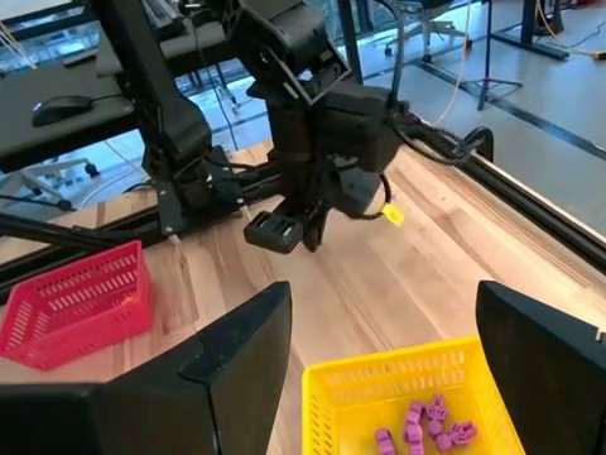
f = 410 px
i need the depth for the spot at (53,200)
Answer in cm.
265.4 centimeters
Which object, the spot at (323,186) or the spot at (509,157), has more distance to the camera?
the spot at (509,157)
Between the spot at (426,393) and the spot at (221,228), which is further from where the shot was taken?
the spot at (221,228)
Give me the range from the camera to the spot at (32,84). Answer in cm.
121.5 centimeters
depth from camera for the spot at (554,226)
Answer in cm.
44.3 centimeters
